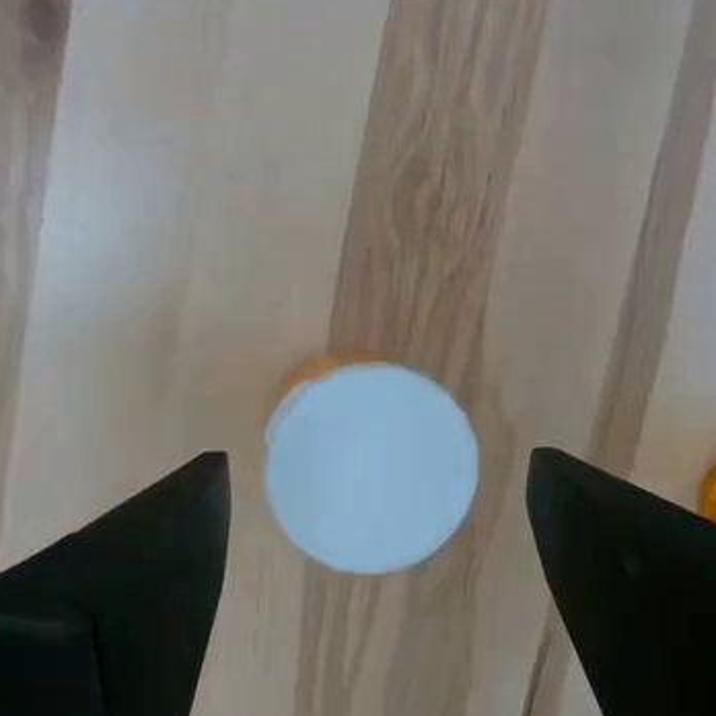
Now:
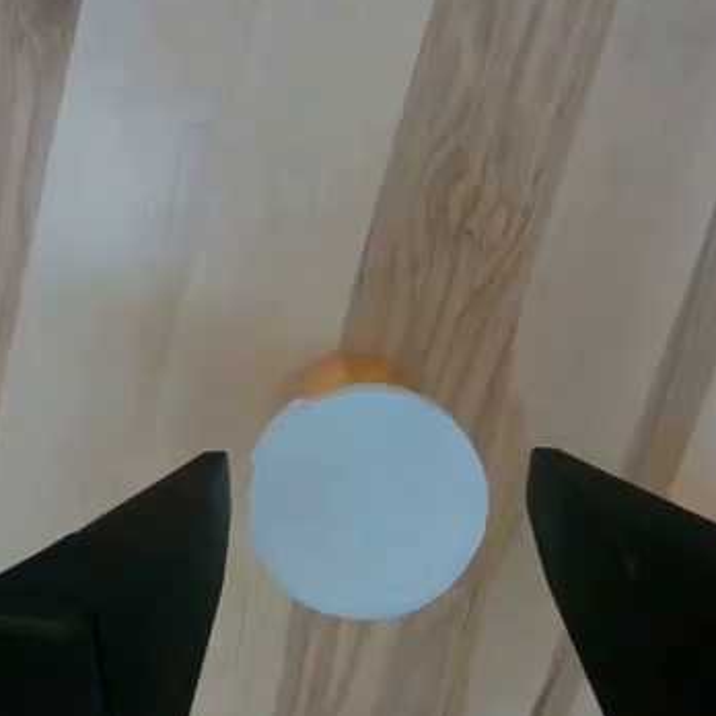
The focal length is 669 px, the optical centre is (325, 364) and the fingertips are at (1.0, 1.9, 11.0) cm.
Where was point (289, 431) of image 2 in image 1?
[300, 407]
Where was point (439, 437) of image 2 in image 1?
[430, 407]
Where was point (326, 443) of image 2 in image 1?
[335, 415]
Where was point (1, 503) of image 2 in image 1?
[20, 519]
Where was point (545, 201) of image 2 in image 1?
[500, 198]
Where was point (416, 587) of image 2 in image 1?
[418, 544]
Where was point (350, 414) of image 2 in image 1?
[353, 391]
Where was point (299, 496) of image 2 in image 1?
[314, 462]
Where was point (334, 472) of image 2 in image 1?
[344, 439]
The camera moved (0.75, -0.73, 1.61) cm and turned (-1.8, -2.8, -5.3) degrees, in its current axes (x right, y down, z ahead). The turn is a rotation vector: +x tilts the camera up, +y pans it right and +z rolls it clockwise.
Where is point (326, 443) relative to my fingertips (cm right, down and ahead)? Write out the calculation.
Same point in image 1: (335, 415)
Lens distortion: small
Without the rotation = (335, 415) rotated by (1.8, 2.8, 5.3) degrees = (364, 396)
Shift in y = 396 - 443 = -47 px
Pixels from centre = 396 - 364 = 32 px
Depth = (focal length * move down - pixels from centre * move ahead) / shift = (669 * (-0.73) - 32 * 1.61) / (-47) = (-488.37 - 51.52) / (-47) = -539.89 / (-47) = 11.5 cm
Right of the camera = (x - centre x) * depth / focal length = (326 - 325) * 11.5 / 669 = 0.0 cm
Down from the camera = (y - centre y) * depth / focal length = (443 - 364) * 11.5 / 669 = 1.4 cm
From the fingertips = (right, down, depth) - fingertips = (0.0, 1.4, 11.5) - (1.0, 1.9, 11.0) = (-1.0, -0.5, 0.5) cm
Between the fingers? maybe
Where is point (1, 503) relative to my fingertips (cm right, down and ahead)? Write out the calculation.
Same point in image 1: (20, 519)
Lens distortion: small
Without the rotation = (20, 519) rotated by (1.8, 2.8, 5.3) degrees = (49, 468)
Shift in x = 49 - 1 = 48 px
Pixels from centre = 49 - 325 = -276 px
Depth = (focal length * move right - pixels from centre * move ahead) / shift = (669 * 0.75 - (-276) * 1.61) / 48 = (501.75 - (-444.36)) / 48 = 946.11 / 48 = 19.7 cm
Right of the camera = (x - centre x) * depth / focal length = (1 - 325) * 19.7 / 669 = -9.5 cm
Down from the camera = (y - centre y) * depth / focal length = (503 - 364) * 19.7 / 669 = 4.1 cm
From the fingertips = (right, down, depth) - fingertips = (-9.5, 4.1, 19.7) - (1.0, 1.9, 11.0) = (-10.5, 2.2, 8.7) cm
Between the fingers? no
